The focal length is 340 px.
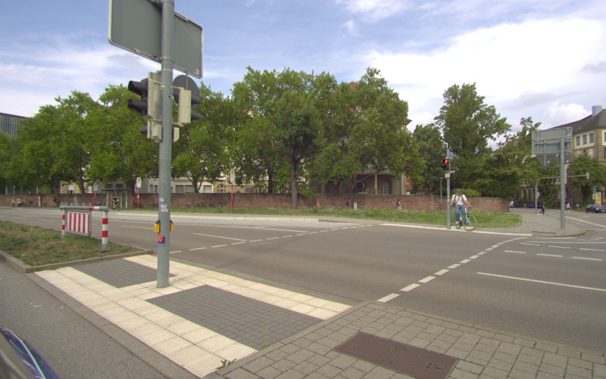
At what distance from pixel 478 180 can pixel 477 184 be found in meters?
6.39

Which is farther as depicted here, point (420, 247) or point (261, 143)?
point (261, 143)

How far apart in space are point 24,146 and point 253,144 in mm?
34657

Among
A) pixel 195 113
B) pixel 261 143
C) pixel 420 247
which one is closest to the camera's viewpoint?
pixel 195 113

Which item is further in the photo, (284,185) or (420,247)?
(284,185)

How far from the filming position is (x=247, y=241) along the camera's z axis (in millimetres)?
10920

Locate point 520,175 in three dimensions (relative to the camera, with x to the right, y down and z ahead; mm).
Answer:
(32854, -2007, 51442)

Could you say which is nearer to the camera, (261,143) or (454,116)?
(261,143)

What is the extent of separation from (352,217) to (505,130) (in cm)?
5150

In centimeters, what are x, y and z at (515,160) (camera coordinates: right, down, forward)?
(3590, -470, 5758)

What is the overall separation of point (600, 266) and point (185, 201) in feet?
157

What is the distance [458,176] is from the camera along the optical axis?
73.4m

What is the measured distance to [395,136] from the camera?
4306cm

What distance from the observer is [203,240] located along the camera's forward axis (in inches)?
436

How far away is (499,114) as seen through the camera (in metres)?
56.5

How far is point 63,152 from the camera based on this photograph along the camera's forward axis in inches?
1786

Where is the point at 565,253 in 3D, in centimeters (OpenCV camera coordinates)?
(638, 150, 830)

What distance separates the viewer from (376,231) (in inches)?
535

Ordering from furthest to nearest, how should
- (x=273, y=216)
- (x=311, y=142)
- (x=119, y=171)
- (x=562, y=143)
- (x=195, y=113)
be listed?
1. (x=119, y=171)
2. (x=311, y=142)
3. (x=273, y=216)
4. (x=562, y=143)
5. (x=195, y=113)

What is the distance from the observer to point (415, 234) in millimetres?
12414

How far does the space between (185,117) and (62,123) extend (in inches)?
2258

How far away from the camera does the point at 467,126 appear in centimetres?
5782

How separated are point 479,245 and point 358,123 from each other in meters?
34.3
